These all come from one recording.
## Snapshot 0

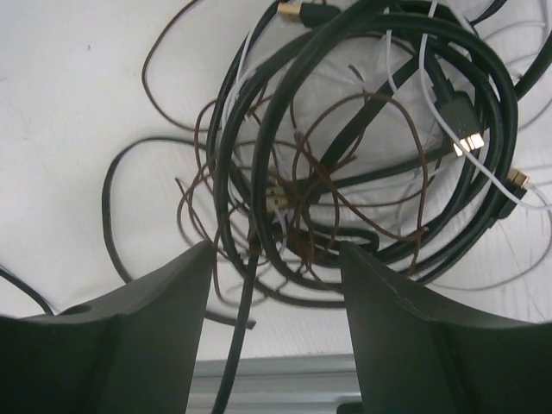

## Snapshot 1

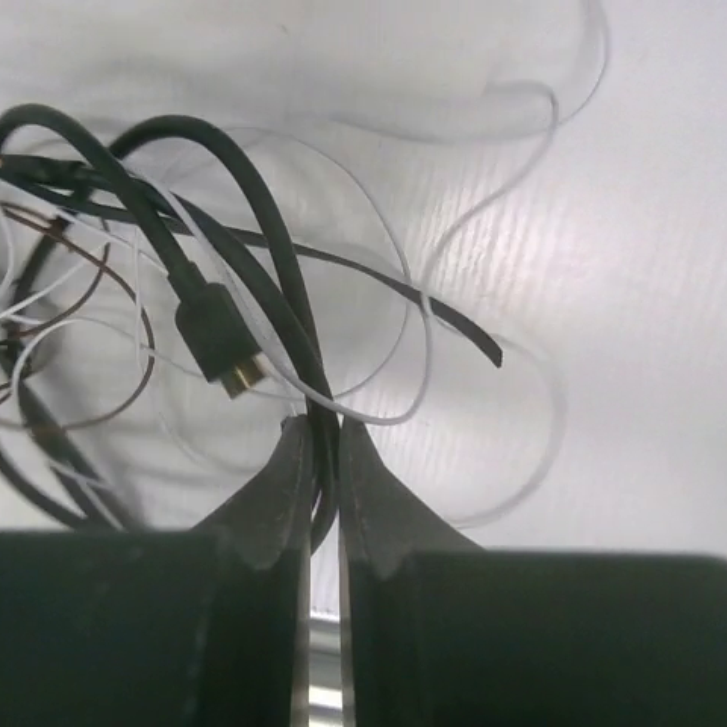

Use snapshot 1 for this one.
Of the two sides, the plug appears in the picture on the left.
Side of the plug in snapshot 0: right.
